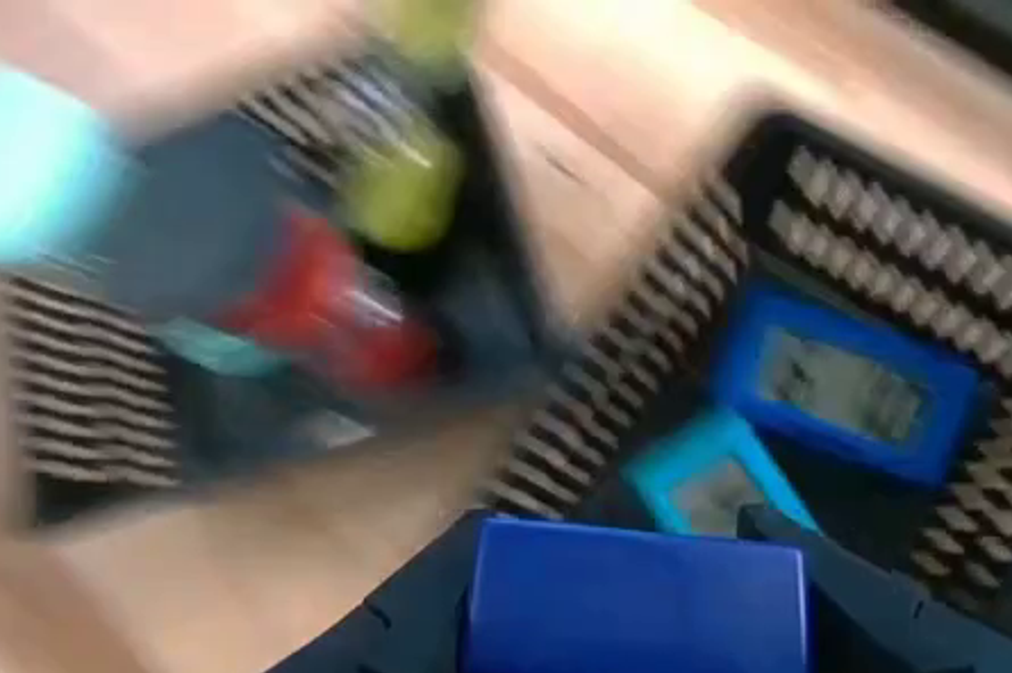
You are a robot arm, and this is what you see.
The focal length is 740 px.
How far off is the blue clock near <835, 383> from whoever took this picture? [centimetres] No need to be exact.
21 centimetres from the camera.
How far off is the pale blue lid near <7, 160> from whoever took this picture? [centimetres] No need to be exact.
16 centimetres from the camera.
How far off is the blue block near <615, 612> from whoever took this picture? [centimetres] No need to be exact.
7 centimetres from the camera.
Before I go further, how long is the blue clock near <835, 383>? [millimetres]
67 millimetres or so.
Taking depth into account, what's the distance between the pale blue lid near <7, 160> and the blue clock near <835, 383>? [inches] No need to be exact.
Roughly 8 inches.
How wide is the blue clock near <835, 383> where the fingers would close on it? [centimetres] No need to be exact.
I'd estimate 4 centimetres.
